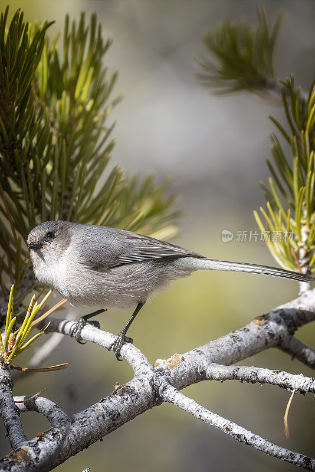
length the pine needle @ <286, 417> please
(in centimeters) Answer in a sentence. In real life, the pine needle @ <286, 417> is about 1.9 cm long.
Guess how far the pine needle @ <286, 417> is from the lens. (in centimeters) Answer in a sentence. From the viewpoint of this photo, the pine needle @ <286, 417> is 26.7 cm away.
